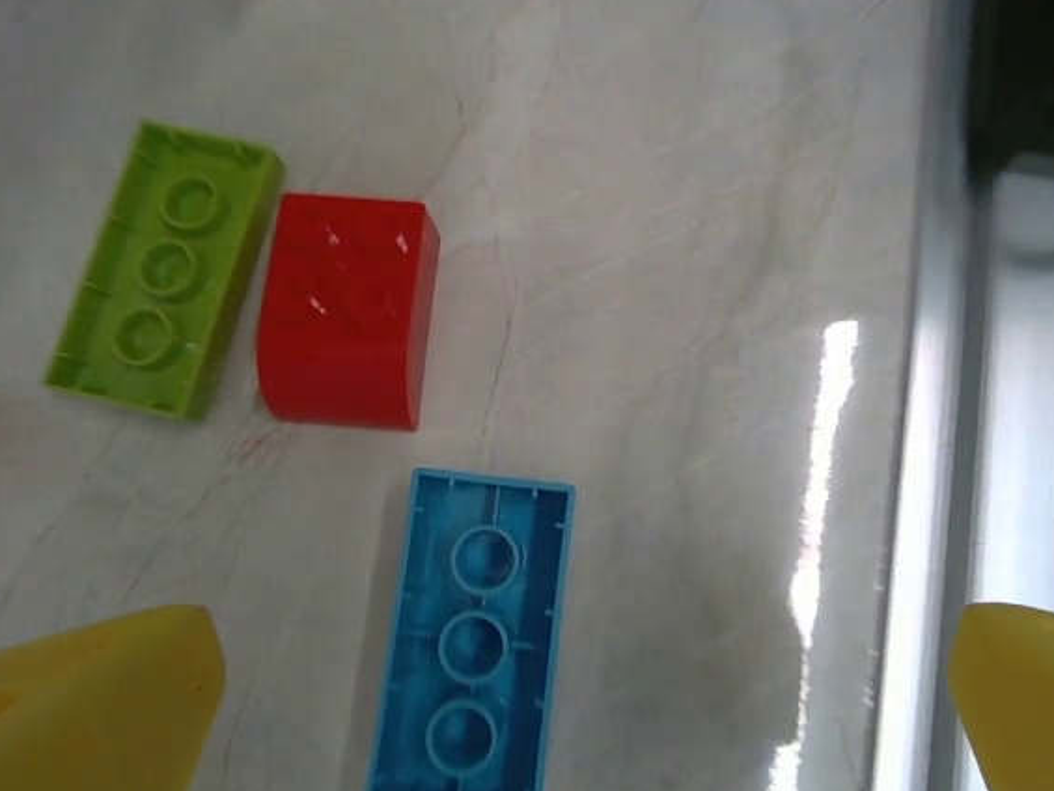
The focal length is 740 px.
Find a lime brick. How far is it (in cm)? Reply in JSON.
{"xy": [163, 273], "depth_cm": 16.4}
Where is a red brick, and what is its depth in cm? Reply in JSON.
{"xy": [347, 312], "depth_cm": 15.1}
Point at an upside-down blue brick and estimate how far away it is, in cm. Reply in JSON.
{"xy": [471, 646], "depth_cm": 13.8}
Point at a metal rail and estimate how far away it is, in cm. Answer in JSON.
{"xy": [1036, 478], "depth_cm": 16.5}
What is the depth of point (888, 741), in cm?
15.4
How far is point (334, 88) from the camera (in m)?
0.183
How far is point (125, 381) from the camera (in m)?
0.158
